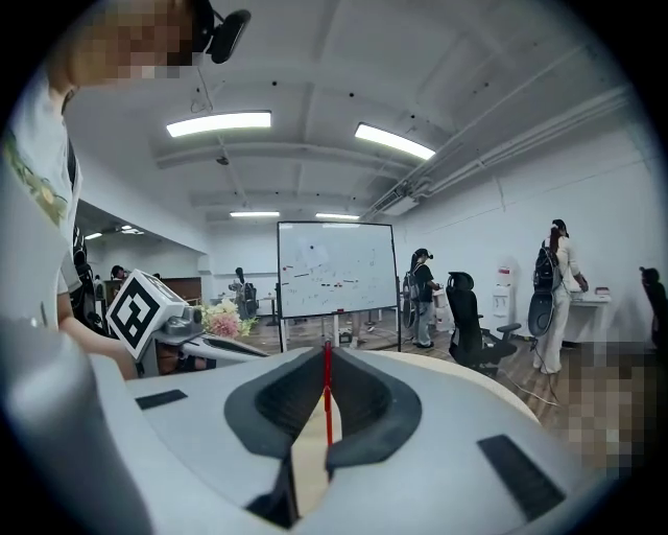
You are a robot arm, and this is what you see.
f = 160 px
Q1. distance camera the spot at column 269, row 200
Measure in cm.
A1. About 365.3 centimetres

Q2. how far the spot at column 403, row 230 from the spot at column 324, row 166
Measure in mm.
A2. About 2768 millimetres

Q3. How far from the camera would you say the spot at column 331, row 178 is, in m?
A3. About 3.247 metres

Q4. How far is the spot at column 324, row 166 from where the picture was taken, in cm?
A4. About 286.8 centimetres

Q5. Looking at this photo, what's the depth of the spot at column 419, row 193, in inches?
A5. About 113.9 inches

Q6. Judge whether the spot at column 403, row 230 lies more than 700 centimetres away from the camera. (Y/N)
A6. N

